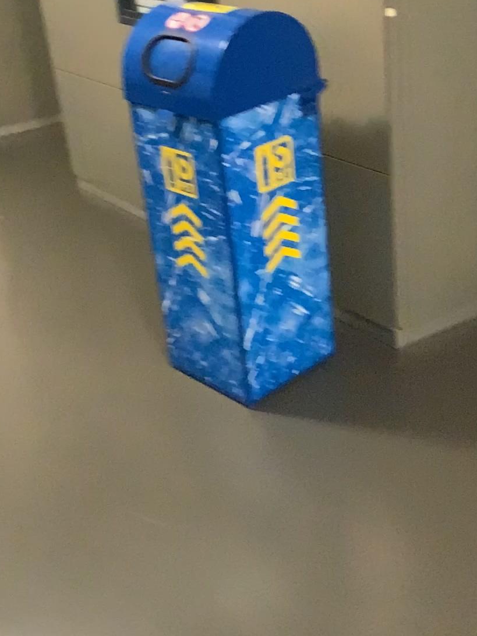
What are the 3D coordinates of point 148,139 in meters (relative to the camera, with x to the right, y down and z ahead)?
(-0.25, -0.49, 2.51)

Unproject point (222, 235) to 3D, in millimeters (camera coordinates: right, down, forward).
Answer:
(-42, -219, 2455)

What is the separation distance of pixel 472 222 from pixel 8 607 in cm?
165

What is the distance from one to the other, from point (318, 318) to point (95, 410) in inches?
27.4

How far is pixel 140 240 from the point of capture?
3.80m

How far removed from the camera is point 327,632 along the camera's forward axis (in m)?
1.93

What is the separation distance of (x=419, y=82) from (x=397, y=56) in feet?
0.36

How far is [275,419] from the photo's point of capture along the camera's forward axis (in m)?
2.61

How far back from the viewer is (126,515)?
231 centimetres

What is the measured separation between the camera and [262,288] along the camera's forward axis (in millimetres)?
2529

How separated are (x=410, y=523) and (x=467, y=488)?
0.61 feet

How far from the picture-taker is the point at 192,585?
209 centimetres

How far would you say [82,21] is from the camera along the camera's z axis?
3.79 meters

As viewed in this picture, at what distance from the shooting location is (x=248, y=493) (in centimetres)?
235

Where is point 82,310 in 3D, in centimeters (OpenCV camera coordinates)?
(-55, -3, 329)

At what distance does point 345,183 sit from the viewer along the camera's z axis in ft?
9.02
